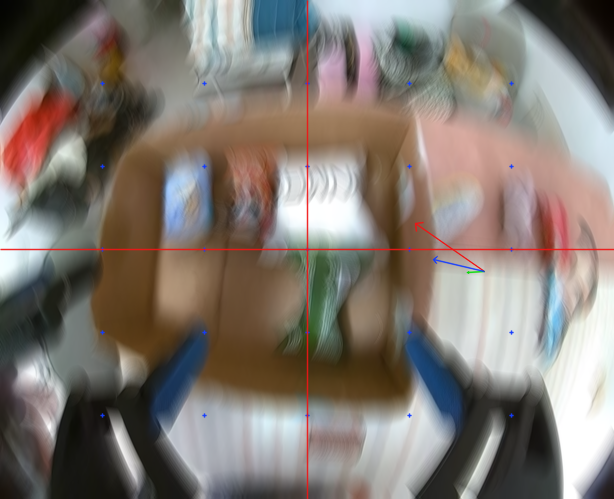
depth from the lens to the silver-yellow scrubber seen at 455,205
9.4 inches.
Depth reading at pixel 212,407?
10.8 inches.
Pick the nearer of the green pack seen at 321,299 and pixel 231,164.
The green pack seen at 321,299.
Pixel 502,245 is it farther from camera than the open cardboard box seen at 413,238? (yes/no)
Yes.
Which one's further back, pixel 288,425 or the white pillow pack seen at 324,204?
Pixel 288,425.
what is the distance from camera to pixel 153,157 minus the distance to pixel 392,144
1.5 inches.
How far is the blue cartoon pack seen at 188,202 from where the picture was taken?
10.6 inches.
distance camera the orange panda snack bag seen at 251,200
10.0 inches.
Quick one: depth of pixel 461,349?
9.7 inches.
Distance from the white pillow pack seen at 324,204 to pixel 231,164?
5.7 inches.
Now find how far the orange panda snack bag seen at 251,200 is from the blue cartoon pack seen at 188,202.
3.5 inches.
